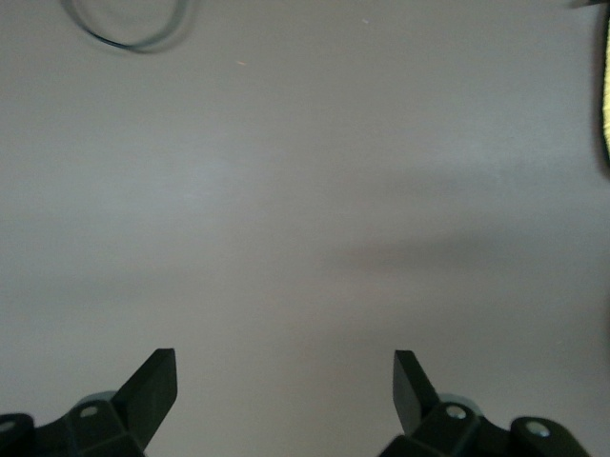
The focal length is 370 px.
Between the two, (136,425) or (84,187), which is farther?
(84,187)

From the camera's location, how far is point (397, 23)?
0.436m

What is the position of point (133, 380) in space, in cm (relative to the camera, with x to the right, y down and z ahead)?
(-5.8, 5.0, 12.3)

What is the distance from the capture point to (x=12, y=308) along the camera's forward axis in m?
0.483

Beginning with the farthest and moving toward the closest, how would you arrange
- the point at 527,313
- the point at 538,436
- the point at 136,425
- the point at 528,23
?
the point at 527,313 → the point at 528,23 → the point at 136,425 → the point at 538,436

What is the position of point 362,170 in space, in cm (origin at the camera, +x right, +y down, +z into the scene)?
(6.8, -7.6, 45.8)

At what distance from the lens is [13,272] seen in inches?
18.79

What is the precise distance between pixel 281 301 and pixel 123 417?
36.9 centimetres

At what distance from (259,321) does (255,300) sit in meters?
0.029

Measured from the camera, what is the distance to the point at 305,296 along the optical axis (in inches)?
18.78

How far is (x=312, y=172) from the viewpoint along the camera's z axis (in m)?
0.458

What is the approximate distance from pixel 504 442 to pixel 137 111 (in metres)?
0.485

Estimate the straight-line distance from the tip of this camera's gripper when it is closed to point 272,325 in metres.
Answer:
0.325

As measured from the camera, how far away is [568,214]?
18.25 inches

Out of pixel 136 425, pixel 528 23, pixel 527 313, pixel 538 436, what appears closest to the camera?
pixel 538 436

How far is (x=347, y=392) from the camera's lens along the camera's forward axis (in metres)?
0.494

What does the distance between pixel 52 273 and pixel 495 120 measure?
1.949ft

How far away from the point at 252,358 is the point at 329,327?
11.1cm

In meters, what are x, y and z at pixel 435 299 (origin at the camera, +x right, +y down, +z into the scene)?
(0.165, 0.087, 0.478)

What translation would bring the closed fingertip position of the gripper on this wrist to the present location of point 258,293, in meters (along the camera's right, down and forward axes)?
(-0.053, 0.017, 0.313)

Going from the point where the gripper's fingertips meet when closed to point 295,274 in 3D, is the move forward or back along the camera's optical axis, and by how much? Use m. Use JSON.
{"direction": "forward", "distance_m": 0.309}

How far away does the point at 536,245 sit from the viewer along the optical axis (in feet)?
1.538

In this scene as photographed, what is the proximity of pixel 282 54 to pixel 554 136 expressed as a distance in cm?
34.8

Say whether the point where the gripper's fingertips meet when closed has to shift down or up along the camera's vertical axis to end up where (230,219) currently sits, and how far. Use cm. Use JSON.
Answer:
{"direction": "up", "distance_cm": 7.9}

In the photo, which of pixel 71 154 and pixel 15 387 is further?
pixel 15 387

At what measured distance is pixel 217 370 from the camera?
491mm

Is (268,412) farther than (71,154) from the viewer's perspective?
Yes
